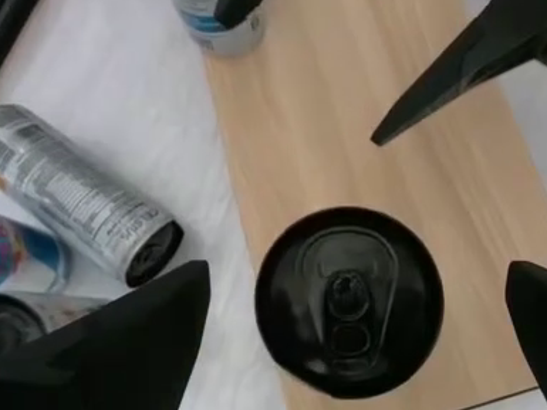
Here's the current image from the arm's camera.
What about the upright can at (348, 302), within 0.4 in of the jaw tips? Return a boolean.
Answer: false
